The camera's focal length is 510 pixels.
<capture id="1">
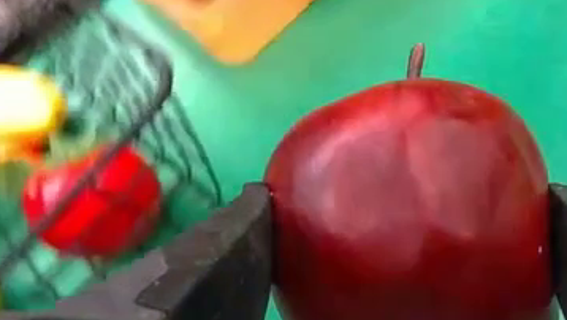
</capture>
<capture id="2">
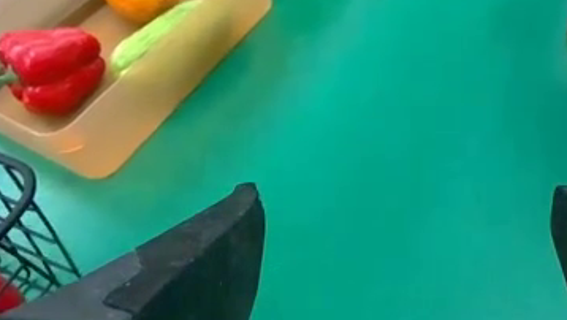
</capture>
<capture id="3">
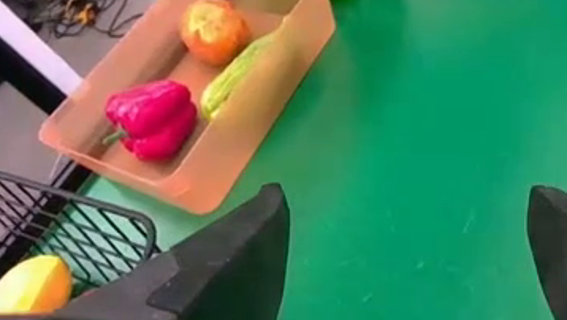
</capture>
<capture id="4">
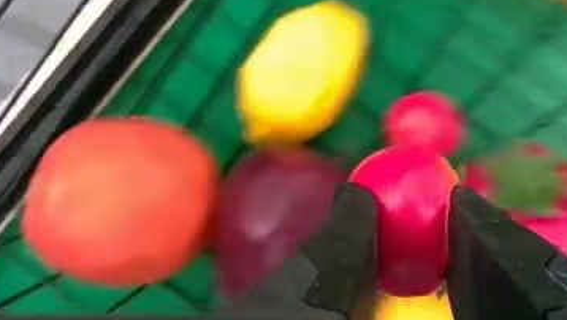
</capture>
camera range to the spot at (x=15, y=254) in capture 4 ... 29.2 cm
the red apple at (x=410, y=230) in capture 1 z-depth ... 8.7 cm
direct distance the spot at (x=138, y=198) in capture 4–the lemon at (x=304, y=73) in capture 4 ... 8.1 cm
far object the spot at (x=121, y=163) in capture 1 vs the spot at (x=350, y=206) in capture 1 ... The spot at (x=121, y=163) in capture 1
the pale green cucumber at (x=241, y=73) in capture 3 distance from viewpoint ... 46.3 cm
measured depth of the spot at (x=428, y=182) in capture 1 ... 8.8 cm
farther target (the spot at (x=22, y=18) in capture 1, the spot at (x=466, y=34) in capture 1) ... The spot at (x=22, y=18) in capture 1
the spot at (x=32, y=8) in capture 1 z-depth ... 44.5 cm
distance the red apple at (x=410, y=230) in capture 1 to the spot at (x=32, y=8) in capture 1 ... 44.4 cm
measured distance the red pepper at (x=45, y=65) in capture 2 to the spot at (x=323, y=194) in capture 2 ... 24.0 cm
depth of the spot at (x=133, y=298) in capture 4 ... 27.9 cm
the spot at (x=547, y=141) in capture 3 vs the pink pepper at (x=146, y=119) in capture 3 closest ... The spot at (x=547, y=141) in capture 3
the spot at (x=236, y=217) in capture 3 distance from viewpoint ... 9.1 cm
